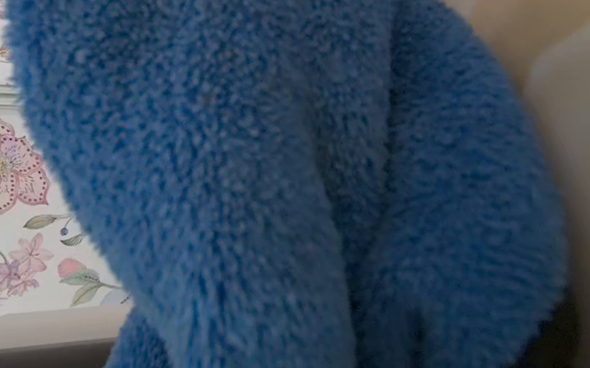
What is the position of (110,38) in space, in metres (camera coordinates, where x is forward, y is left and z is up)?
(0.070, 0.027, 0.020)

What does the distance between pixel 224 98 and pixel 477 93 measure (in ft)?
0.139

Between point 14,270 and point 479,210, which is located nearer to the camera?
point 479,210

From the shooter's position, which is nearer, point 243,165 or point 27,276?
point 243,165

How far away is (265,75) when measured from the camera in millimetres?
71

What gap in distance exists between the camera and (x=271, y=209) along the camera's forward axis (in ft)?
0.224

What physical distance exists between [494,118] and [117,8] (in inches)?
2.42

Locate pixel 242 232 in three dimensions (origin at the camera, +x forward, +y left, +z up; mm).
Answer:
(67, 7, -6)

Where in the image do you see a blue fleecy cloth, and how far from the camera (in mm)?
(239, 160), 68 mm

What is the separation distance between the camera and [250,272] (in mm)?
67

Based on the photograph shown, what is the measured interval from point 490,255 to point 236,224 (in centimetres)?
4.2

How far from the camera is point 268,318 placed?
0.219ft

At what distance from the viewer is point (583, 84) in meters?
0.082

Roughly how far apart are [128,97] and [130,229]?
0.018 m

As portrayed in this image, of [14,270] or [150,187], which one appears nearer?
[150,187]

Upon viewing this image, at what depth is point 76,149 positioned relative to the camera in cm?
7.1

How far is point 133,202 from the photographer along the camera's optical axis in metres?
0.070

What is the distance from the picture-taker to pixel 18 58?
0.225 feet
